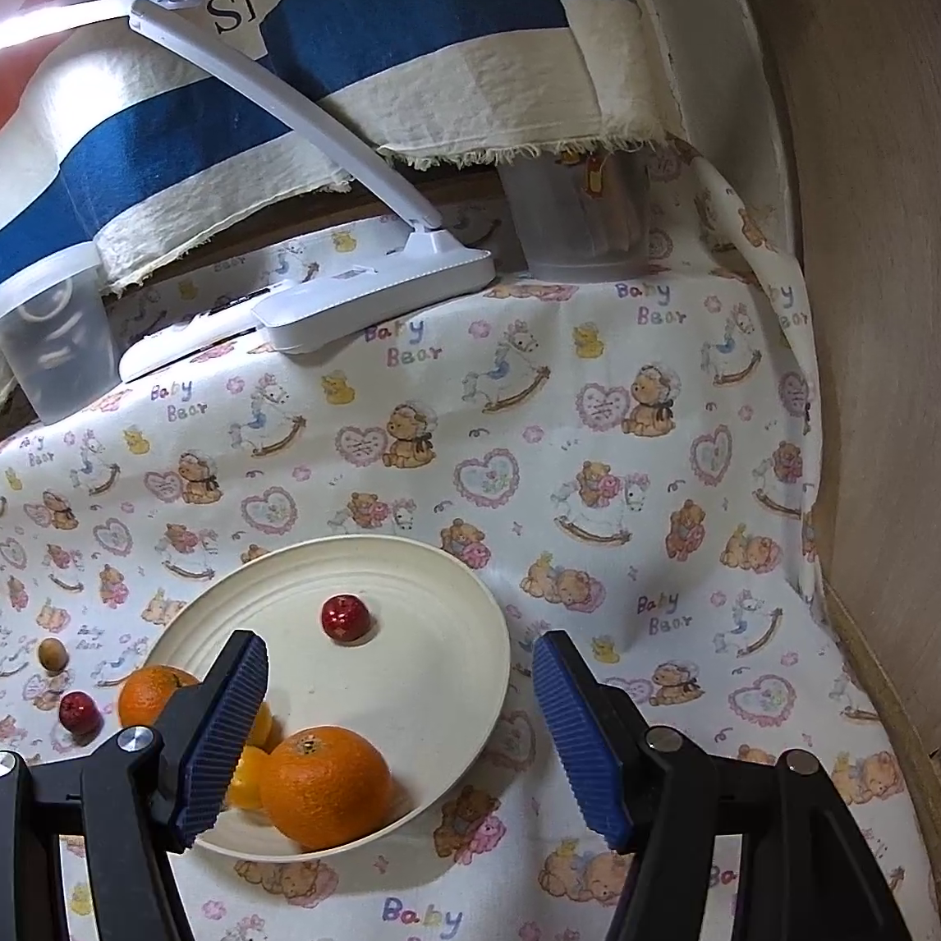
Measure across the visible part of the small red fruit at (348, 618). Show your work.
Real size ~ 2.7 cm
Edges: (320, 618), (371, 618)
Size in pixels = 371 - 320 = 51 px
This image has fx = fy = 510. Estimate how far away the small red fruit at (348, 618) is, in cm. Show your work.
Distance from the camera = focal length * real size / size in pixels = 510 * 2.7 / 51 = 27.0 cm
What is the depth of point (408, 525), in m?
0.293
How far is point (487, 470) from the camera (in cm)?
27.1
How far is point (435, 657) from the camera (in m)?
0.234
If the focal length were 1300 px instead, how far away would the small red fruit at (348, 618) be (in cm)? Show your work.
Distance from the camera = focal length * real size / size in pixels = 1300 * 2.7 / 51 = 68.8 cm
